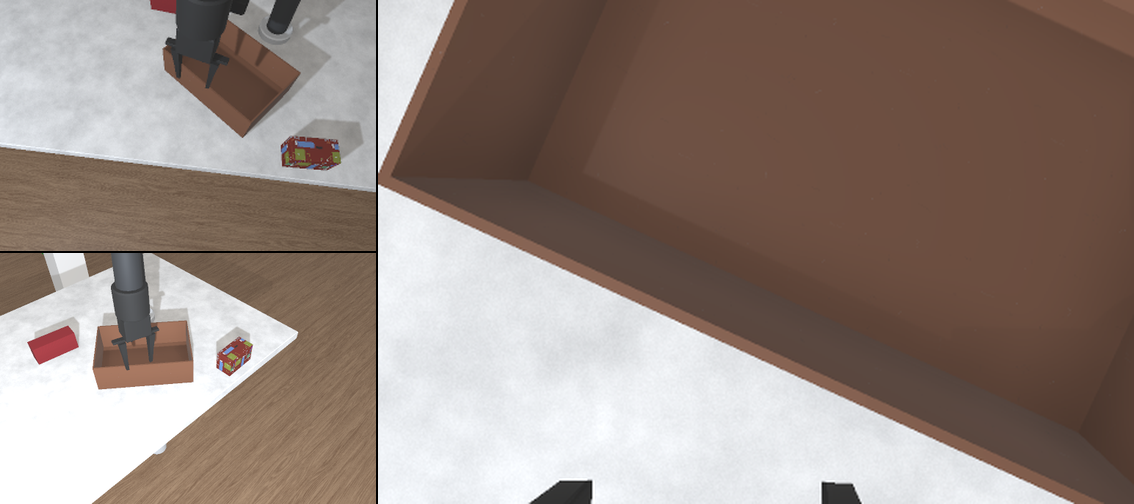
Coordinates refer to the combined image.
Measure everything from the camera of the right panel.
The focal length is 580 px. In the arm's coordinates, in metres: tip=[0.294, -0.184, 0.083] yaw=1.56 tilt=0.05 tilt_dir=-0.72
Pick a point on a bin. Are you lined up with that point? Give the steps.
Bin: at (917, 122)
Going straight down, the gripper lands at: (756, 361)
Error right in the image: about 0.066 m
Error up in the image: about 0.102 m
Image right, in the arm's axes = (cos(yaw), sin(yaw)) = (cos(1.56), sin(1.56)) = (0.011, 1.000)
Image up, in the arm's axes = (-sin(yaw), cos(yaw)) = (-1.000, 0.011)
Move = error right * image right + error up * image up = 0.066 * (0.011, 1.000) + 0.102 * (-1.000, 0.011) = (-0.101, 0.067) m
New position = tip + move = (0.294, -0.184) + (-0.101, 0.067) = (0.193, -0.117) m
Length of the move = sqrt((-0.101)^2 + 0.067^2) = 0.121 m
Lined up (within 0.02 m)? 0.121 >= 0.02, so no
